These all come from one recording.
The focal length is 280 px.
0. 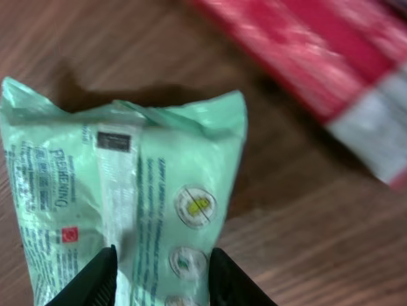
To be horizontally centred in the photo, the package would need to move left.
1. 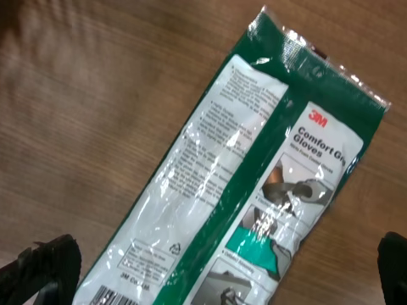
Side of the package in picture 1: right.
